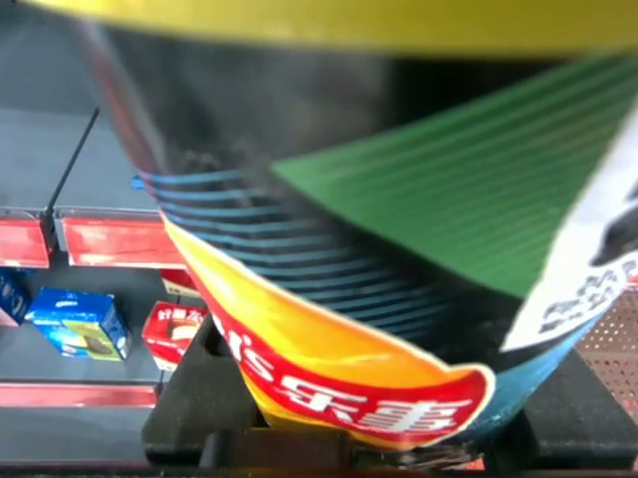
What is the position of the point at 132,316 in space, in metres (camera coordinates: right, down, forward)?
(-0.277, 0.116, 0.663)

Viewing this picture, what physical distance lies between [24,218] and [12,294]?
1.329 feet

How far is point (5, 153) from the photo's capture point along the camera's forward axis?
0.36m

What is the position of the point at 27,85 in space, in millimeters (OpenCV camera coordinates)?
(-267, -141, 411)

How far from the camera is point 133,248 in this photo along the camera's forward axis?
33.3cm

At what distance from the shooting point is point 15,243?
336 mm

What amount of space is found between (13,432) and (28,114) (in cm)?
74.3

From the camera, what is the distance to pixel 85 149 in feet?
1.20

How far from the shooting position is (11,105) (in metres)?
0.39

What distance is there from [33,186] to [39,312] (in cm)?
30.3

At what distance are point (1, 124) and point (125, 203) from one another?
0.15 meters

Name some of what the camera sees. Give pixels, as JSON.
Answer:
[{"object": "spare can", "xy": [419, 201]}]

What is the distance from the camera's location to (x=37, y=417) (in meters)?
0.84

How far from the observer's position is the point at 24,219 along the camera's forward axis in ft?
1.07

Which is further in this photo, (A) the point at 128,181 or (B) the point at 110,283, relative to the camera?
(B) the point at 110,283

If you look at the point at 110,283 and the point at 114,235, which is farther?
the point at 110,283

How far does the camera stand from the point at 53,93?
1.329 feet

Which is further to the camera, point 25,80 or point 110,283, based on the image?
point 110,283
